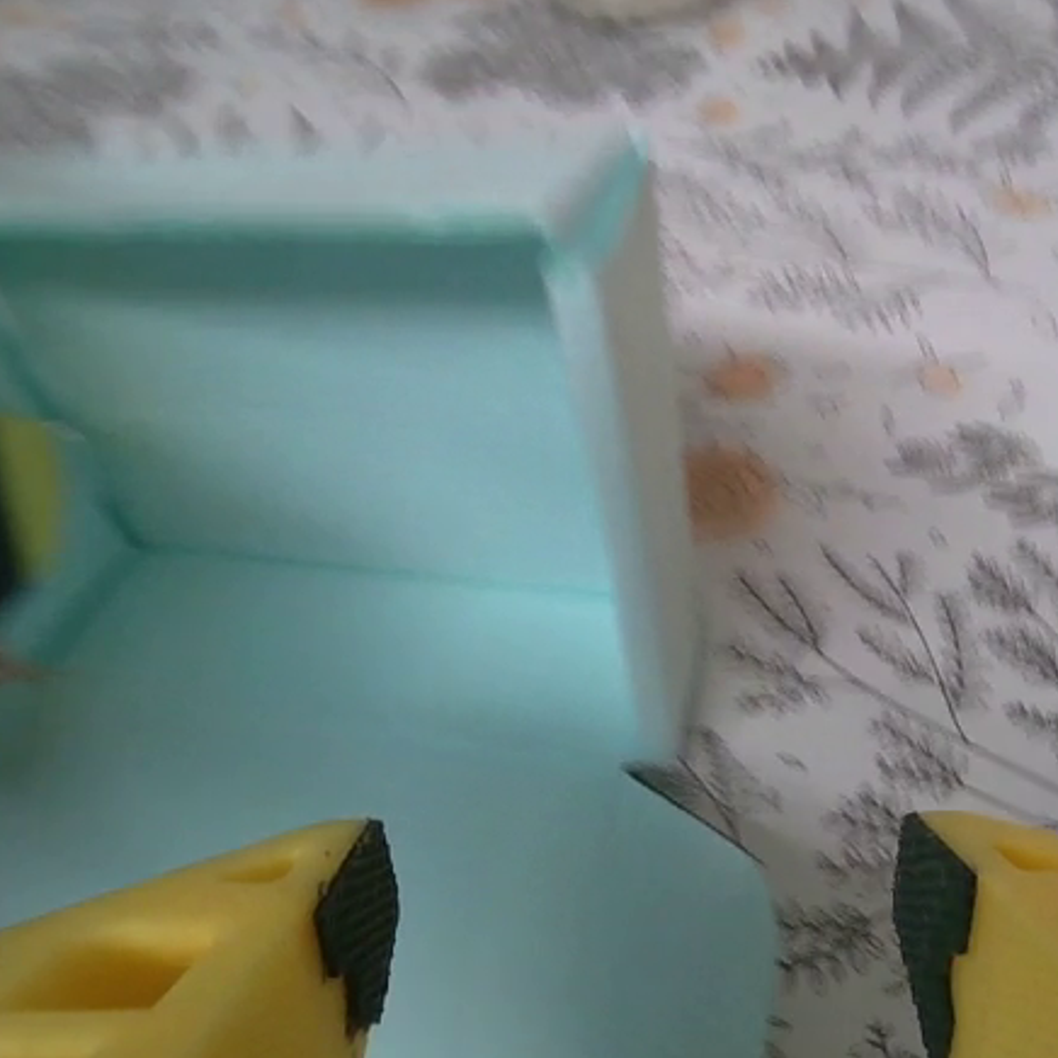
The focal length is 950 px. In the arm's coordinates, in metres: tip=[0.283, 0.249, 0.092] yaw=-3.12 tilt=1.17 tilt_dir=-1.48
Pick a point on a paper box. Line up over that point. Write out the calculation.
Paper box: at (372, 573)
Going straight down, the gripper lands at: (726, 1036)
Error right in the image ~ -0.075 m
Error up in the image ~ 0.100 m
Image right, in the arm's axes = (cos(yaw), sin(yaw)) = (cos(-3.12), sin(-3.12)) = (-1.000, -0.022)
Image up, in the arm's axes = (-sin(yaw), cos(yaw)) = (0.022, -1.000)
Move = error right * image right + error up * image up = -0.075 * (-1.000, -0.022) + 0.100 * (0.022, -1.000) = (0.077, -0.098) m
Goal = tip + move = (0.283, 0.249) + (0.077, -0.098) = (0.360, 0.151) m
Distance to move = sqrt(0.077**2 + (-0.098)**2) = 0.125 m
Lined up to begin with (within 0.02 m)? 0.125 >= 0.02, so no
